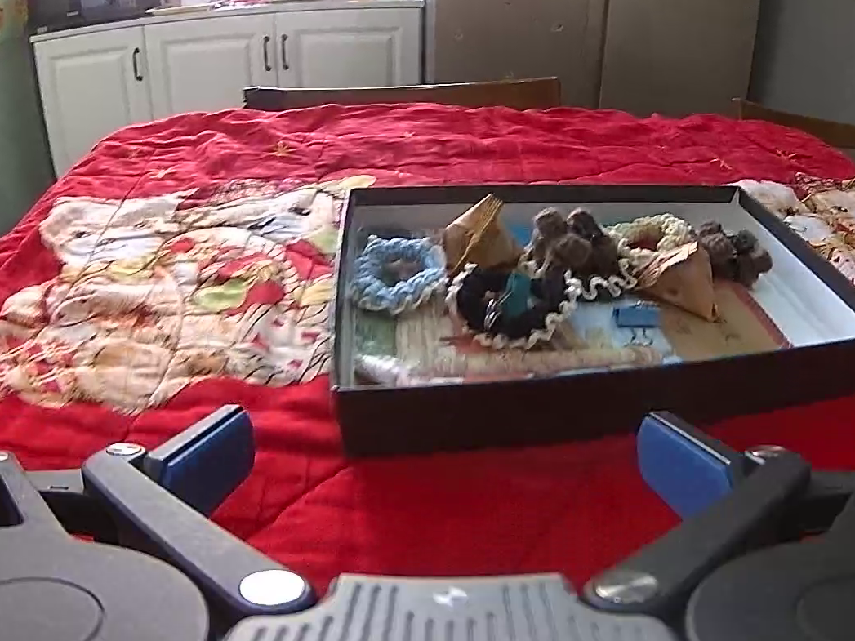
Question: To centre the black box at (842, 341) by trimming the frame, which side should I trim, right or left?
Answer: left

Question: Would swinging the camera right bring the black box at (842, 341) closer to the middle of the image?
Answer: yes

